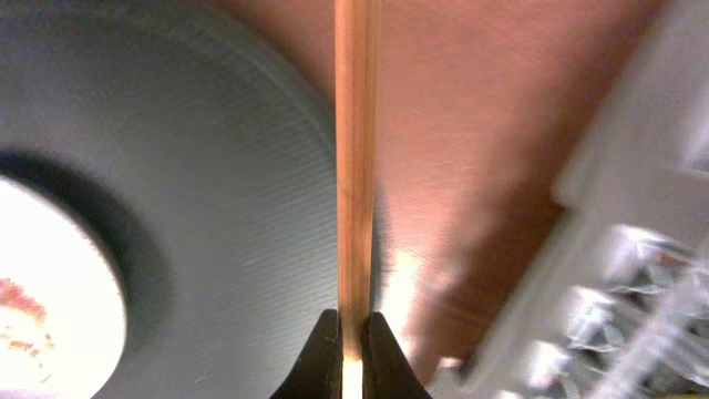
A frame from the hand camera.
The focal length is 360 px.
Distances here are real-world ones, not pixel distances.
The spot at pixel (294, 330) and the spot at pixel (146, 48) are 8.1 in apart.
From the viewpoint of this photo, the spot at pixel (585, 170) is 9.3 in away.
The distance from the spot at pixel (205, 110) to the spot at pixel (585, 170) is 9.6 in.
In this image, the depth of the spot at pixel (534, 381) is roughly 9.0 in.
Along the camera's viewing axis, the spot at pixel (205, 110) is 8.4 in out.
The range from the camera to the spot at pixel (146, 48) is 7.9 in.
